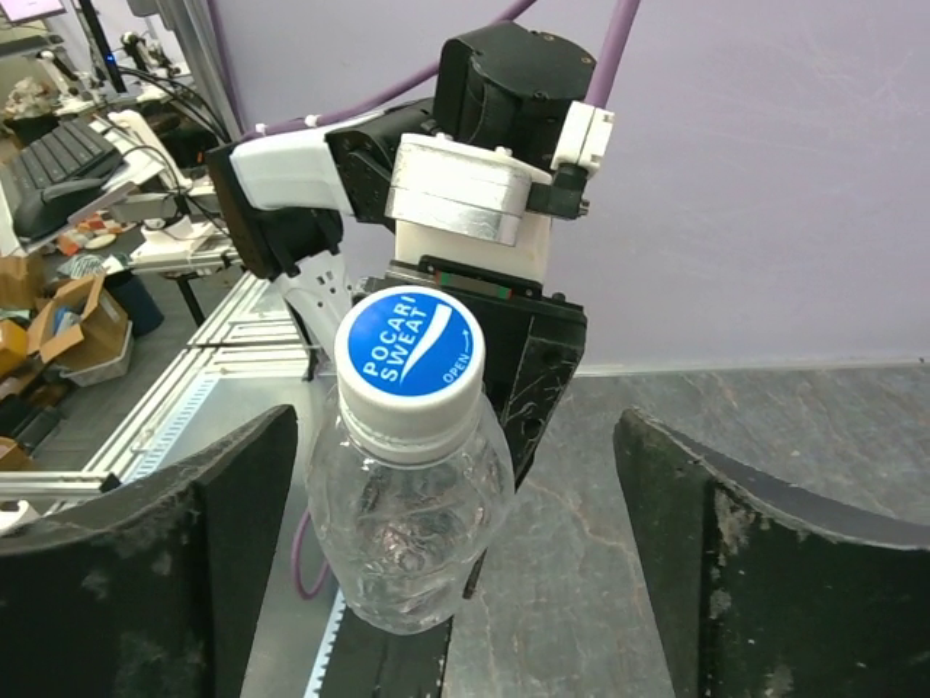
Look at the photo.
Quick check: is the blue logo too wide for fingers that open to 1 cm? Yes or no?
Yes
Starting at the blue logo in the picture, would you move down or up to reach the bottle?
Down
